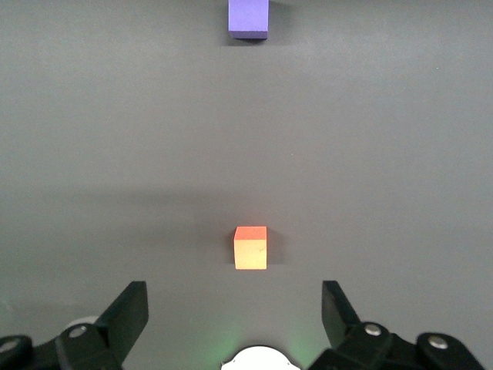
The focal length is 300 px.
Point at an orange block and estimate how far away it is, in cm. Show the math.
Position in the image: (250, 238)
Edge pixels: (250, 227), (250, 269)
Size in pixels = 269 - 227 = 42 px
Actual size ≈ 8.2 cm
Depth = focal length × actual size / size in pixels = 300 × 8.2 / 42 = 58.6 cm
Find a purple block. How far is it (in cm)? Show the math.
Position in the image: (249, 15)
Edge pixels: (229, 19), (267, 19)
Size in pixels = 267 - 229 = 38 px
Actual size ≈ 6.0 cm
Depth = focal length × actual size / size in pixels = 300 × 6.0 / 38 = 47.4 cm
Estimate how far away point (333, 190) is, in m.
0.577
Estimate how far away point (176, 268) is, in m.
0.647
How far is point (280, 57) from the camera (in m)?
0.519
